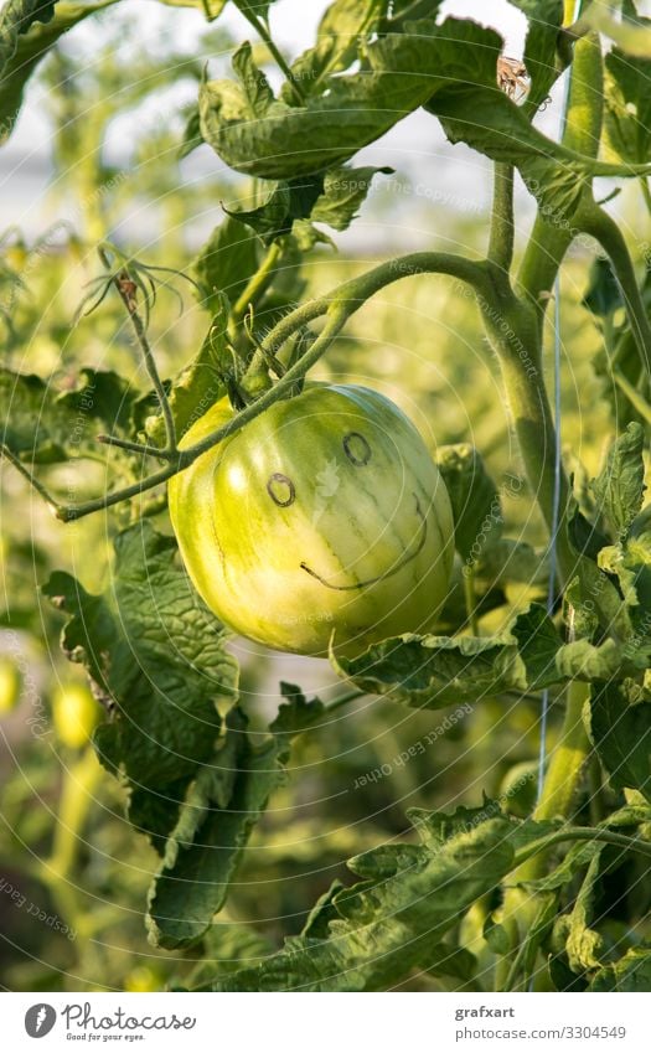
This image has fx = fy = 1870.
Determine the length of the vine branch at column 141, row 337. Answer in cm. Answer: 5.9
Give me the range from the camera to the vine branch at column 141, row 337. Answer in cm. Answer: 49.0
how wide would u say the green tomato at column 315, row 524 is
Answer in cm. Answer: 8.2
